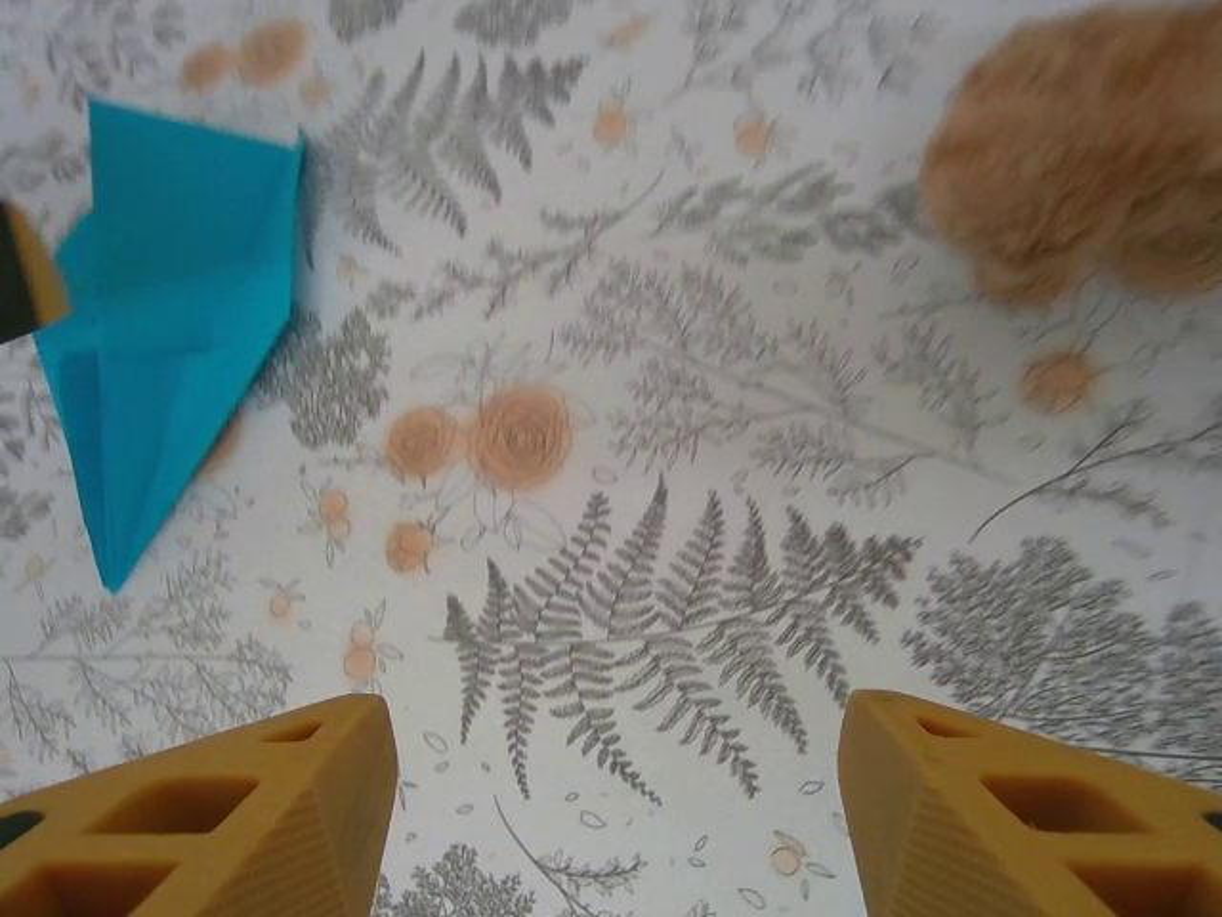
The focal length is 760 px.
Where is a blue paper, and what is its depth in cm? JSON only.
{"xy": [176, 266], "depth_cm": 31.4}
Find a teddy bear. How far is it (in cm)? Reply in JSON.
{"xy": [1072, 167], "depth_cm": 17.4}
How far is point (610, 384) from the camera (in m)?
0.27
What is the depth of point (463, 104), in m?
0.32
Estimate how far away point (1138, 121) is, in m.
0.17
